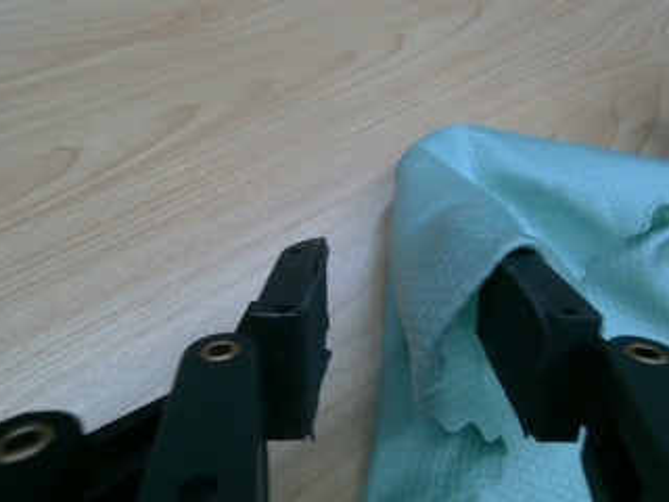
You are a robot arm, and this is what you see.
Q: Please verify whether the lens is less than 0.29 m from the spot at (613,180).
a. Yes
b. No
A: a.
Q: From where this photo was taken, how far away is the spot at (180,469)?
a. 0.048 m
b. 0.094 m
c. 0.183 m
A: a.
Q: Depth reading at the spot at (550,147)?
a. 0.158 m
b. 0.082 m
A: a.
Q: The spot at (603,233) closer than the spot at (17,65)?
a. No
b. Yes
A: b.
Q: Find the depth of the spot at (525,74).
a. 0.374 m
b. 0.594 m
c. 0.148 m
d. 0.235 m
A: d.
